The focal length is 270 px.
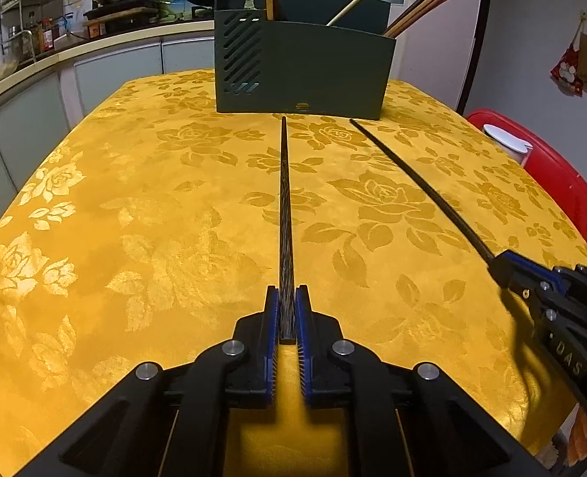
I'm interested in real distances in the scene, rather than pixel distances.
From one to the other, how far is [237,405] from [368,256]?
115 millimetres

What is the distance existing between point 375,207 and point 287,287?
95 millimetres

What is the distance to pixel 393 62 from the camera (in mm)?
720

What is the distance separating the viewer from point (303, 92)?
0.945 ft

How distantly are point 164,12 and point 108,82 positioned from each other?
0.63 m

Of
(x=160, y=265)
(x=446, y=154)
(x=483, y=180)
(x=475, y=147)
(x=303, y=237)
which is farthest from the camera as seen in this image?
(x=475, y=147)

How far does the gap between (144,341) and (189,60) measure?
3.235ft

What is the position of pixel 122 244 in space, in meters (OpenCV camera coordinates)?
(-0.105, 0.005, 0.146)

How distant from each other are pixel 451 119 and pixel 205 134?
1.347ft

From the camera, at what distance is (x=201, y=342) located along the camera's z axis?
113mm

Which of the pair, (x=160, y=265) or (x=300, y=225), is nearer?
(x=160, y=265)

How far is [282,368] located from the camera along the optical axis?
10.9cm

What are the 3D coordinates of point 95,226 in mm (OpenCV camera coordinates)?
(-136, -7, 153)

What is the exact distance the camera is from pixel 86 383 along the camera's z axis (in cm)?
8.6

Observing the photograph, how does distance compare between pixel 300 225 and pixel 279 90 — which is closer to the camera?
pixel 300 225

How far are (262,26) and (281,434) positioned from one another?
12.97 inches

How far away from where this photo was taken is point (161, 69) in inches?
29.87

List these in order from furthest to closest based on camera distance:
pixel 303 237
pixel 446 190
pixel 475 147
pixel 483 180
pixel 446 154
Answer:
pixel 475 147, pixel 446 154, pixel 483 180, pixel 446 190, pixel 303 237

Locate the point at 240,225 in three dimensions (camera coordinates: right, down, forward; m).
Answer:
(-0.032, -0.008, 0.167)

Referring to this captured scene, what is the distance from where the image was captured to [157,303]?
0.12 m

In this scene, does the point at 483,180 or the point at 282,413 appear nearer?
the point at 282,413

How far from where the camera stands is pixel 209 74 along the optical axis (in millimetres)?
442

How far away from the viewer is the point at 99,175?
0.636ft
